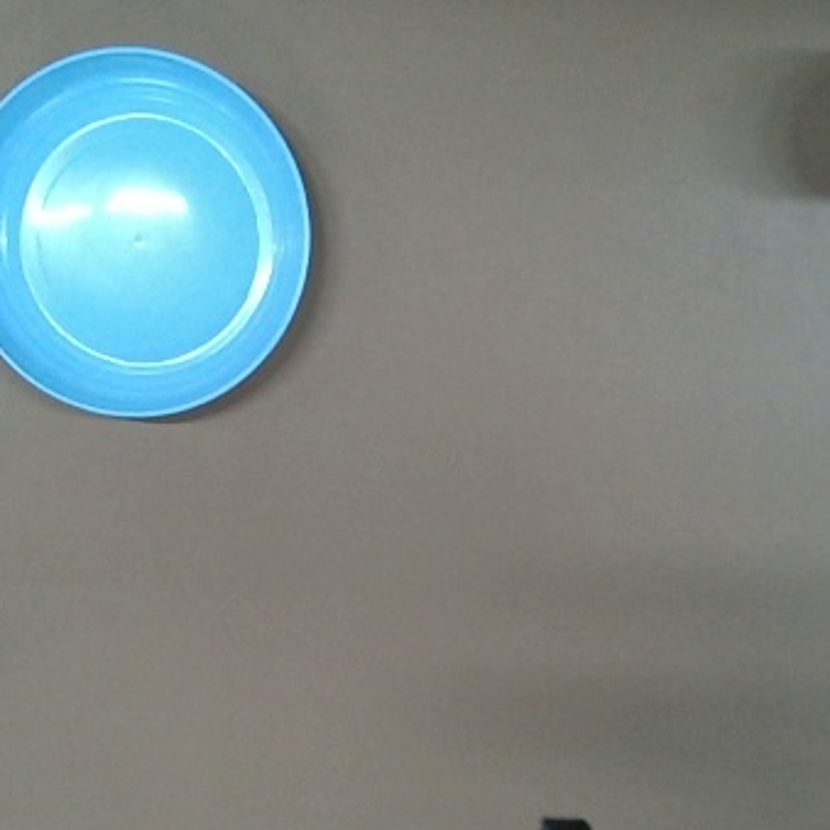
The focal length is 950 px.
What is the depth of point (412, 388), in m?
0.550
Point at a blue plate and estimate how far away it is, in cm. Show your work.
Pixel: (133, 209)
Edge pixels: (132, 50), (132, 415)
Apparent span = 415 - 50 = 365 px
Real span ~ 19.7 cm
Distance from the camera = focal length * real span / apparent span = 950 * 19.7 / 365 = 51.3 cm
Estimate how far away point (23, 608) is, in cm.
57.9
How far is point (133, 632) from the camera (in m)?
0.579
